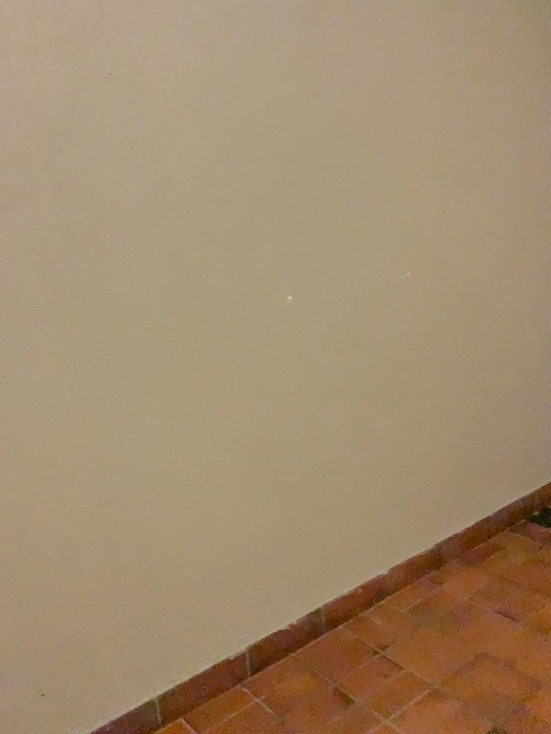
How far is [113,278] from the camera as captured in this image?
1588 millimetres

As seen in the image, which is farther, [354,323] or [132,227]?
[354,323]

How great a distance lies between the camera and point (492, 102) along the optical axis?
2369mm

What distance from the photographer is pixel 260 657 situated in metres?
2.04

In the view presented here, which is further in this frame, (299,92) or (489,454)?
(489,454)

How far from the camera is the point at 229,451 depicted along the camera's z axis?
1882 mm

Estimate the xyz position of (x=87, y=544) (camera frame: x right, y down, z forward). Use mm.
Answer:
(-457, 432, 1647)

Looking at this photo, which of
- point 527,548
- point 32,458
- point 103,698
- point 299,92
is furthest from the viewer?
point 527,548

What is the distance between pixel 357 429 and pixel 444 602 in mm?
680

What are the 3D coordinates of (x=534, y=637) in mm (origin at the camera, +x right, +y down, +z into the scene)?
(790, 829, 2097)

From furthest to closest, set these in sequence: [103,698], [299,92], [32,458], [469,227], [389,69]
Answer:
1. [469,227]
2. [389,69]
3. [299,92]
4. [103,698]
5. [32,458]

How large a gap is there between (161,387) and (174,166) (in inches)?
21.4

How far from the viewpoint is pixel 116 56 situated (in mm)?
1522

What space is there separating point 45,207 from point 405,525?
162cm

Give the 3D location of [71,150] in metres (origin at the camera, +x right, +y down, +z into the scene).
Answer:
(-0.45, -0.47, 1.49)

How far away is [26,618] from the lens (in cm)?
158

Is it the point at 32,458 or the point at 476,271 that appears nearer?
the point at 32,458

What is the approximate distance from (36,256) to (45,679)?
1.01 meters

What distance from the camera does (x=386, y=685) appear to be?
194 cm

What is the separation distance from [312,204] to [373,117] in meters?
0.35

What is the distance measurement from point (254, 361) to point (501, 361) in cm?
116

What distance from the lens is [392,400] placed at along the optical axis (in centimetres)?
227

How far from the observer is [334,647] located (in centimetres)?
212
